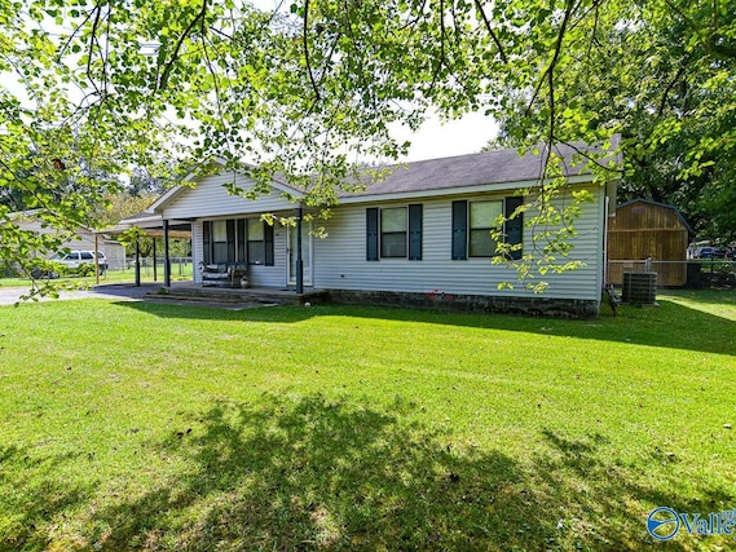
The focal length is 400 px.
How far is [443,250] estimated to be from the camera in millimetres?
9626

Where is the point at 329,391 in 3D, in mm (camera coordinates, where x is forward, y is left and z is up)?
(4031, 397, -1169)

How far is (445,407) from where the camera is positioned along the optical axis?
3.61 metres

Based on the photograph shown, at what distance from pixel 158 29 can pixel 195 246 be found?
11.4 meters

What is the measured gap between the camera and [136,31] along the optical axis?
375 centimetres

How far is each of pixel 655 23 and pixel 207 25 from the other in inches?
183

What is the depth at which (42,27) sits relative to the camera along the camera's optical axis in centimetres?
348

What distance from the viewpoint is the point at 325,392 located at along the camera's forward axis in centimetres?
399

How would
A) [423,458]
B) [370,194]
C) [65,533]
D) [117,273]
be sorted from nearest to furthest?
[65,533] → [423,458] → [370,194] → [117,273]

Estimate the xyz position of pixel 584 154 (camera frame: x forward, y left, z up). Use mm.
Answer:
(3265, -1747, 986)

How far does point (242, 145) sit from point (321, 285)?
7.44 metres

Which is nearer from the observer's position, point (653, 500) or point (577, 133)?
point (653, 500)

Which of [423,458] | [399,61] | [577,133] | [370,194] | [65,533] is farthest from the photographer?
[370,194]

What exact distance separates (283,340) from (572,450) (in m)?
4.40

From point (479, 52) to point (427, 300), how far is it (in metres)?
6.51

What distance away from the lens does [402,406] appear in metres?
3.64

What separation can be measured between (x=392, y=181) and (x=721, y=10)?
7830 mm

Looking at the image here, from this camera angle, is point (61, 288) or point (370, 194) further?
point (370, 194)

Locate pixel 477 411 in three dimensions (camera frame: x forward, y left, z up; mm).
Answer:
(3516, -963, -1192)

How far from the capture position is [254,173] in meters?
4.66

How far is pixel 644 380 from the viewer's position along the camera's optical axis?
4.39 m

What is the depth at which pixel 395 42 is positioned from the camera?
4.02m
